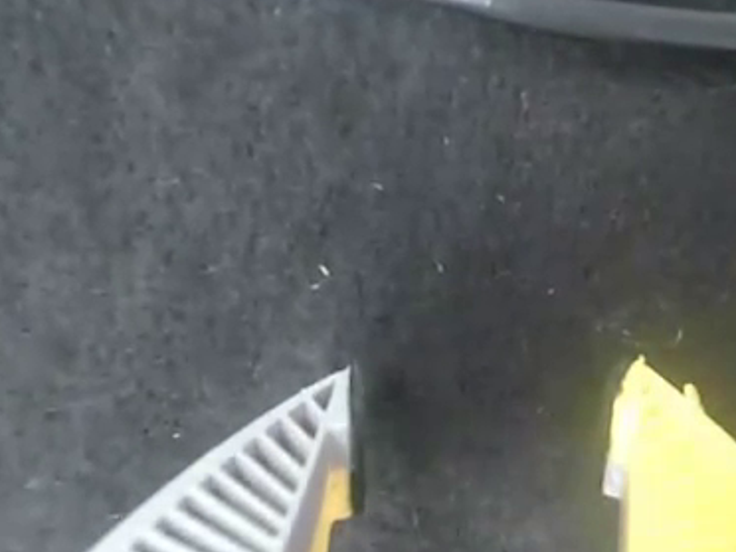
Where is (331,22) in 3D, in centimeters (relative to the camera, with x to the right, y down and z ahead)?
(-0.5, -3.2, 11.6)

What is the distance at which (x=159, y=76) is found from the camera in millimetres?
119

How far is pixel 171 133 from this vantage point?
4.76 inches

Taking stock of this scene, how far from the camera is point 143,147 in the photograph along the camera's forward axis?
12.2 centimetres

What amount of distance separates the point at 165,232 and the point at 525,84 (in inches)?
2.04

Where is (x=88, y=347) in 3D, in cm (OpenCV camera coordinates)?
(-3.8, 1.0, 12.8)

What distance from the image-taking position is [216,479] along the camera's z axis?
99mm

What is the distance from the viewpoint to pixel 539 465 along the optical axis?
0.127m

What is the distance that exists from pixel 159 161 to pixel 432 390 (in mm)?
48

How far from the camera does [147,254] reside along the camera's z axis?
12.5 cm

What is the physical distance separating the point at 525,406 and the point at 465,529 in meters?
0.021

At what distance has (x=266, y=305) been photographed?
0.125 meters

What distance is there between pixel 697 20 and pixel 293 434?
0.072 meters

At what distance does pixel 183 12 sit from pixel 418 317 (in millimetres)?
50

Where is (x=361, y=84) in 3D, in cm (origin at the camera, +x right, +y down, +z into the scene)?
(-0.1, -2.5, 11.7)

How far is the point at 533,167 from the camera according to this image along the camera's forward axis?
0.388ft

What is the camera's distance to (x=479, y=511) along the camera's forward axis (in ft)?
0.425
